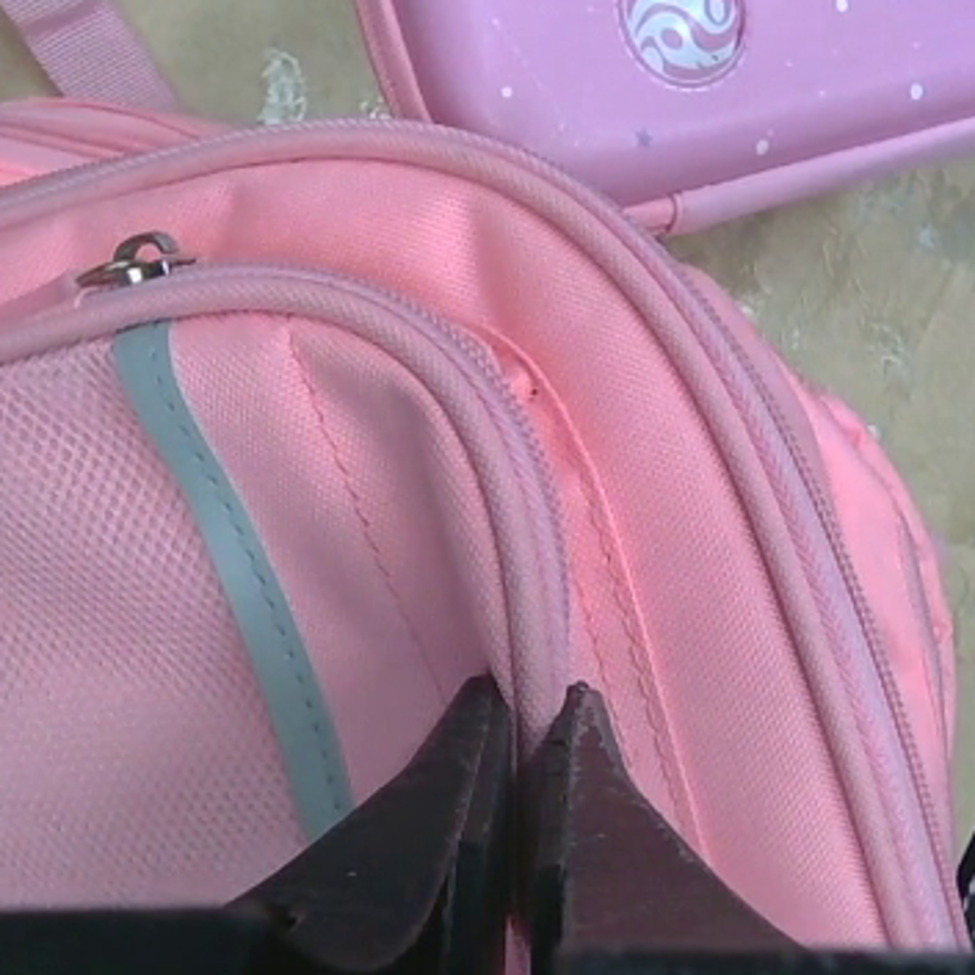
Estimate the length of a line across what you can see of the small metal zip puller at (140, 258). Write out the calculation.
True size ~ 1.6 cm
Edges: (76, 280), (178, 246)
Size in pixels = sqrt((178 - 76)**2 + (280 - 246)**2) = 108 px
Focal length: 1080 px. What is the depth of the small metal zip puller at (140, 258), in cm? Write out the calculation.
Depth = focal length * true size / size in pixels = 1080 * 1.6 / 108 = 16.0 cm
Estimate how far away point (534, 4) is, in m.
0.218
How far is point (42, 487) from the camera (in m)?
0.149
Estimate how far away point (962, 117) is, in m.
0.258
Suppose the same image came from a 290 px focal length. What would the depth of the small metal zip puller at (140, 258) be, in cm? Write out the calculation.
Depth = focal length * true size / size in pixels = 290 * 1.6 / 108 = 4.3 cm
